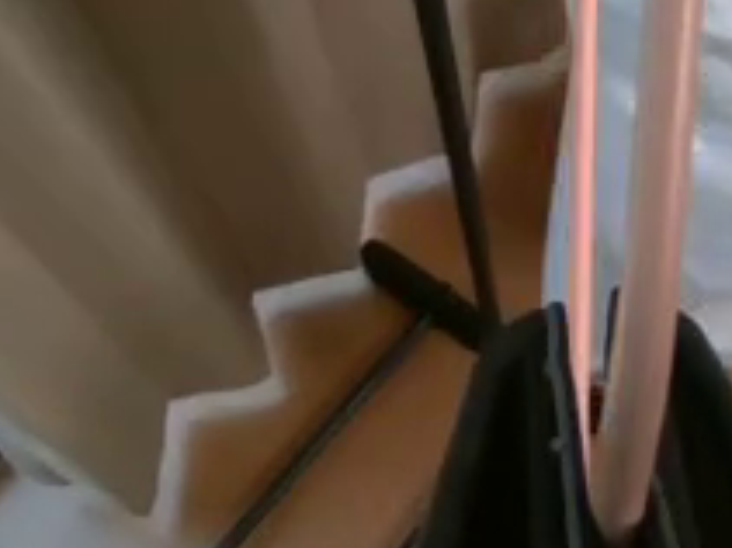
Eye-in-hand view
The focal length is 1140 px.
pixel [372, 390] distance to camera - 1291 mm
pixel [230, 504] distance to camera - 1263 mm
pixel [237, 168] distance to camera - 1123 mm
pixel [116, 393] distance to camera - 1169 mm
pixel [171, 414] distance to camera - 1325 mm
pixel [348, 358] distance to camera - 1323 mm
